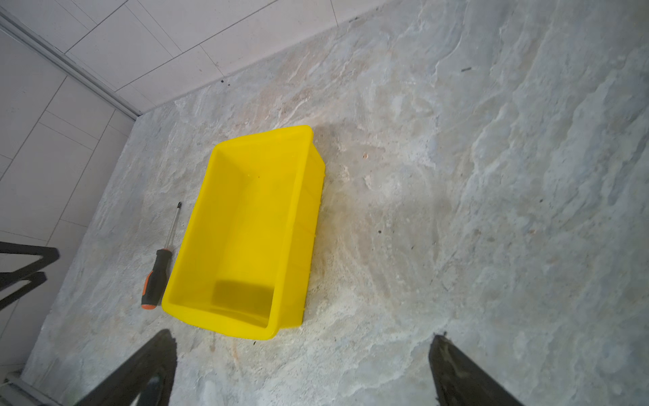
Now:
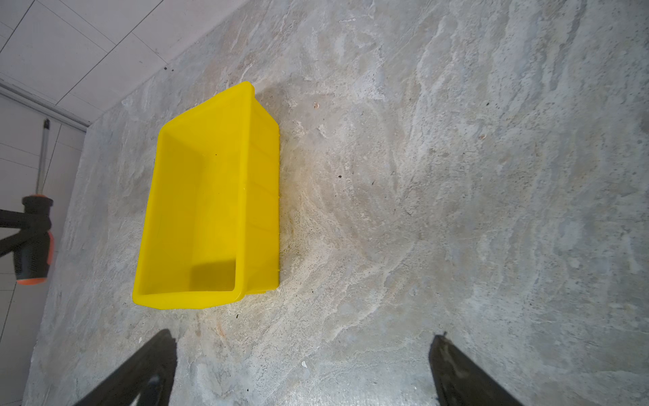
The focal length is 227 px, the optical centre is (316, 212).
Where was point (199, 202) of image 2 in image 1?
[234, 218]
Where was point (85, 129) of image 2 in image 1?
[135, 118]
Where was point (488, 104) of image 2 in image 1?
[541, 200]
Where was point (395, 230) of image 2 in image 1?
[430, 301]
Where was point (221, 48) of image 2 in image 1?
[279, 76]
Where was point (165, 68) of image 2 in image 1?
[222, 81]
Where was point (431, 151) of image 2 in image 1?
[476, 232]
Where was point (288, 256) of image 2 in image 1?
[315, 296]
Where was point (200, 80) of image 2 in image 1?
[254, 101]
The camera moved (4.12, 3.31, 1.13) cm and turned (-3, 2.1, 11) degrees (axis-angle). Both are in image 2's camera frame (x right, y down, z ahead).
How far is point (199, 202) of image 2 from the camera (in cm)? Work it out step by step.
In image 1: (234, 218)
Lens distortion: small
With the camera's turn undone = (234, 218) rotated by (3, -2.1, -11) degrees = (226, 223)
Parallax in x = 226 - 199 = 27 px
Pixels from centre = 226 - 316 = -90 px
Depth = (focal length * move right - pixels from centre * move ahead) / parallax = (227 * 4.12 - (-90) * 1.13) / 27 = (935.24 - (-101.7)) / 27 = 1036.94 / 27 = 38.4 cm
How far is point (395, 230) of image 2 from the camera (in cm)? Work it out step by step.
In image 1: (430, 301)
Lens distortion: small
With the camera's turn undone = (430, 301) rotated by (3, -2.1, -11) degrees = (431, 265)
Parallax in x = 431 - 395 = 36 px
Pixels from centre = 431 - 316 = 115 px
Depth = (focal length * move right - pixels from centre * move ahead) / parallax = (227 * 4.12 - 115 * 1.13) / 36 = (935.24 - 129.95) / 36 = 805.29 / 36 = 22.4 cm
